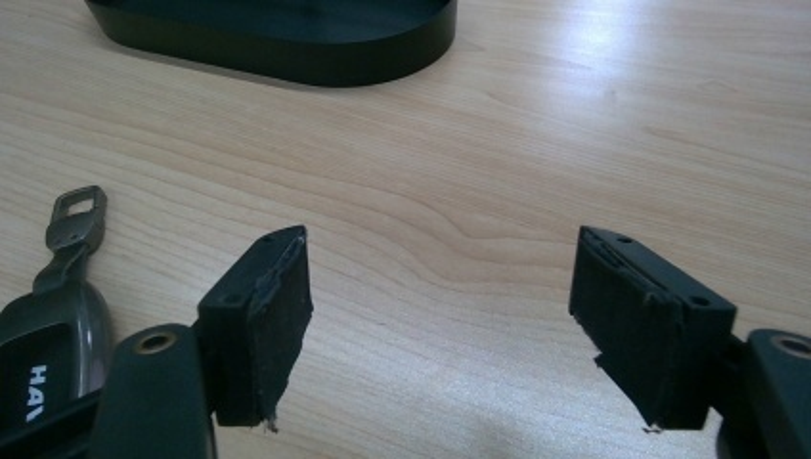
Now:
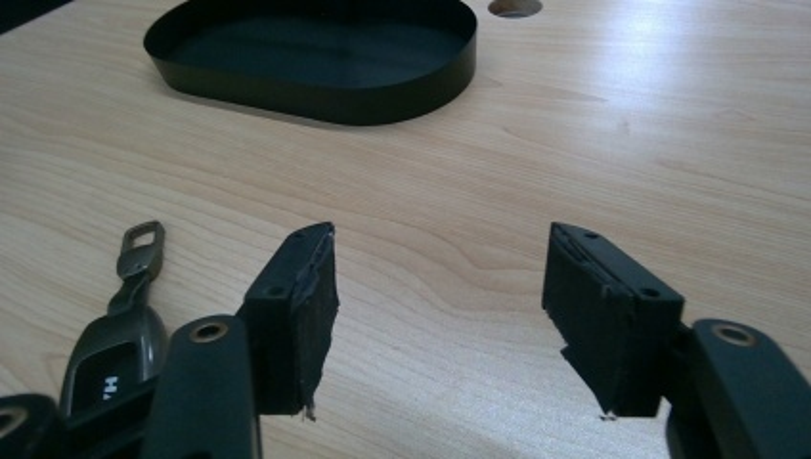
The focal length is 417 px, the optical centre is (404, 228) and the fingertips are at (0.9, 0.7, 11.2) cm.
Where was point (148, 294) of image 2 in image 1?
[86, 268]
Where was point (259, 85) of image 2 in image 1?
[217, 37]
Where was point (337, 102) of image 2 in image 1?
[307, 58]
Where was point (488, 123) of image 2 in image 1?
[471, 87]
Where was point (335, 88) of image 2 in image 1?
[306, 42]
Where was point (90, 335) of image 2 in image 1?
[11, 317]
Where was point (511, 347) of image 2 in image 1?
[508, 320]
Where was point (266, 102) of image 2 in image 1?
[225, 59]
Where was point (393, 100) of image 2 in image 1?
[369, 58]
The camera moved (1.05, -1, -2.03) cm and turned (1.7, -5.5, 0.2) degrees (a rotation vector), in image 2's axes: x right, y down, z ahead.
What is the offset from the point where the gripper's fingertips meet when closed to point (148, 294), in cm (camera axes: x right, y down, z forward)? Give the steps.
Same point in image 1: (86, 268)
Lens distortion: small
Without the rotation = (86, 268) rotated by (-1.7, 5.5, -0.2) degrees = (144, 279)
Parallax in y = 279 - 294 = -15 px
Pixels from centre = 279 - 228 = 51 px
Depth = (focal length · move down - pixels from centre · move ahead) / parallax = (417 · (-1) - 51 · (-2.03)) / (-15) = (-417 - (-103.53)) / (-15) = -313.47 / (-15) = 20.9 cm
Right of the camera ≈ -13.0 cm
Down from the camera ≈ 3.3 cm
From the fingertips = (right, down, depth) - fingertips = (-13.0, 3.3, 20.9) - (0.9, 0.7, 11.2) = (-13.9, 2.6, 9.7) cm
Would closing now pinch that exact spot? no
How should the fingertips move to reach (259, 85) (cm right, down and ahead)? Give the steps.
Same point in image 1: (217, 37)
Lens distortion: small
Without the rotation = (217, 37) rotated by (-1.7, 5.5, -0.2) degrees = (265, 59)
Parallax in y = 59 - 85 = -26 px
Pixels from centre = 59 - 228 = -169 px
Depth = (focal length · move down - pixels from centre · move ahead) / parallax = (417 · (-1) - (-169) · (-2.03)) / (-26) = (-417 - 343.07) / (-26) = -760.07 / (-26) = 29.2 cm
Right of the camera ≈ -10.3 cm
Down from the camera ≈ -10.1 cm
From the fingertips = (right, down, depth) - fingertips = (-10.3, -10.1, 29.2) - (0.9, 0.7, 11.2) = (-11.2, -10.8, 18.0) cm
Would closing now pinch that exact spot? no
